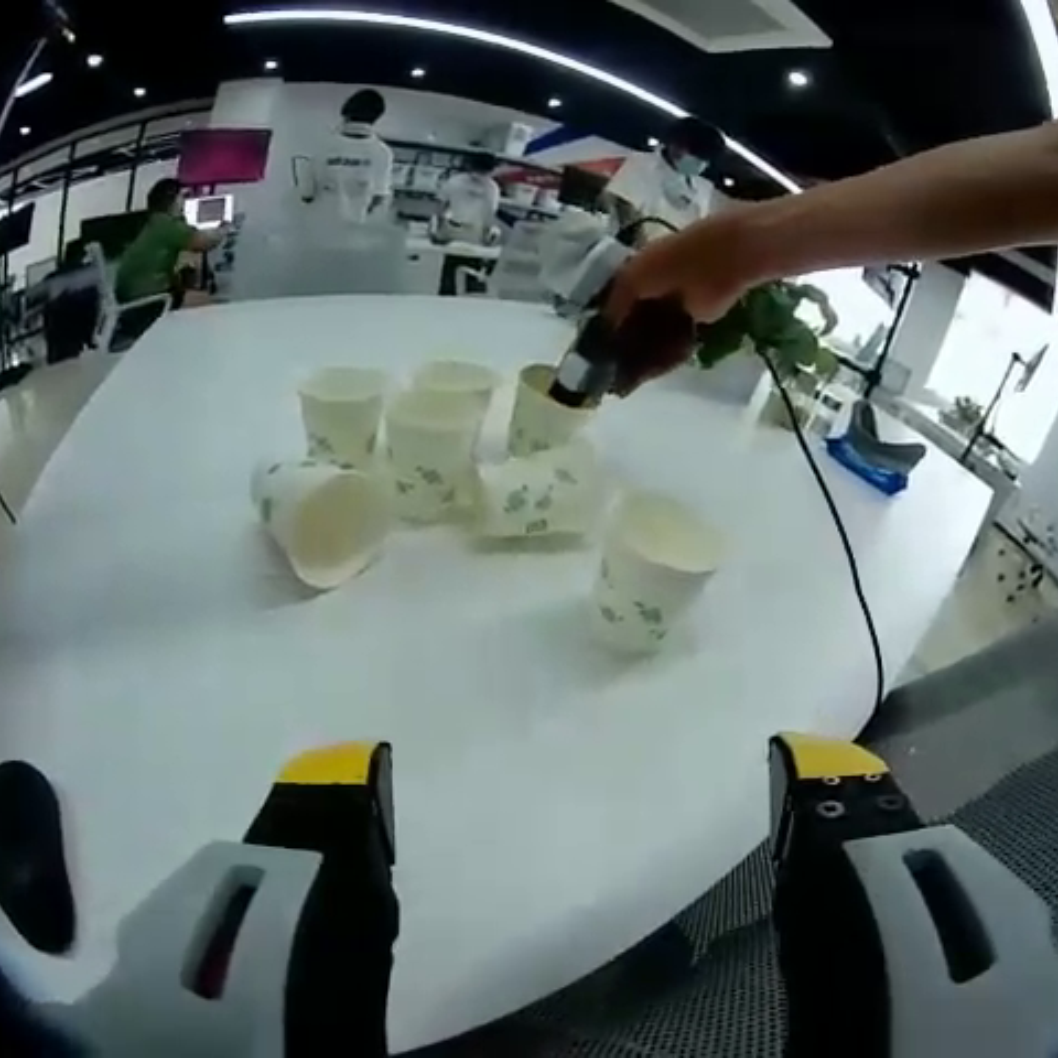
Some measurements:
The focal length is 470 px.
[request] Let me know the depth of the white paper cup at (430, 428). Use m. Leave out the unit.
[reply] 0.284
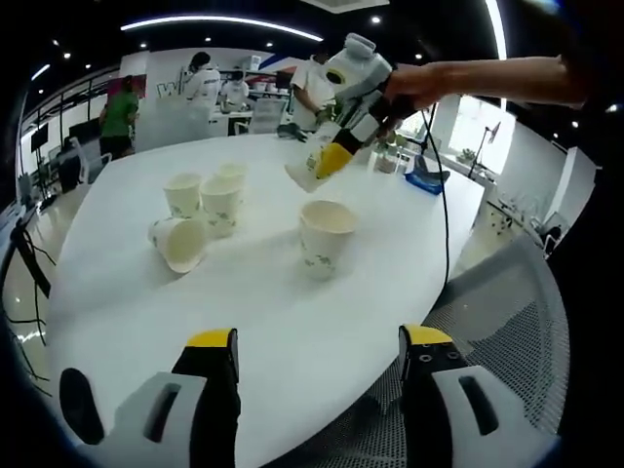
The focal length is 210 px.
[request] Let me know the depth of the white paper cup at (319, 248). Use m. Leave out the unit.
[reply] 0.249
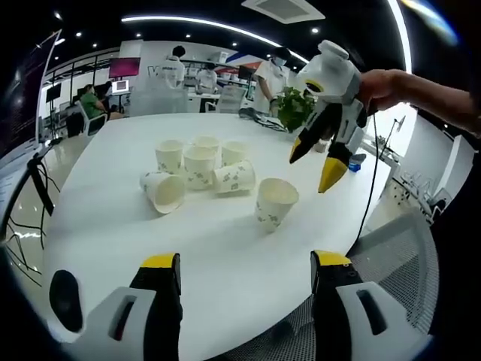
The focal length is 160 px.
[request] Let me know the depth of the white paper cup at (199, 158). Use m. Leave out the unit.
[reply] 0.311
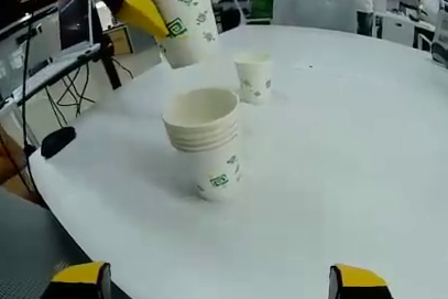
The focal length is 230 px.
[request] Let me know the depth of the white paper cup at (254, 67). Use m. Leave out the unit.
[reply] 0.369
